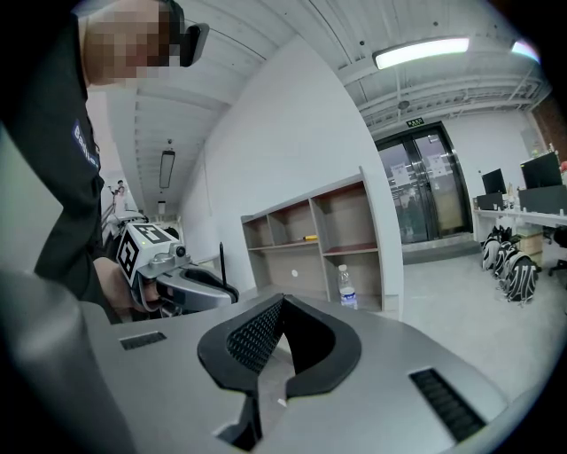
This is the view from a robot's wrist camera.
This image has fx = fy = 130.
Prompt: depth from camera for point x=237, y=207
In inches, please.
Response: 48.5 inches.

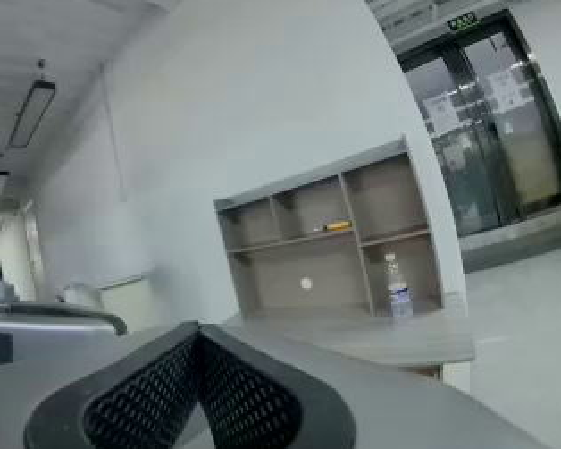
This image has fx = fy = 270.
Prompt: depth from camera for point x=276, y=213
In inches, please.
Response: 45.8 inches.

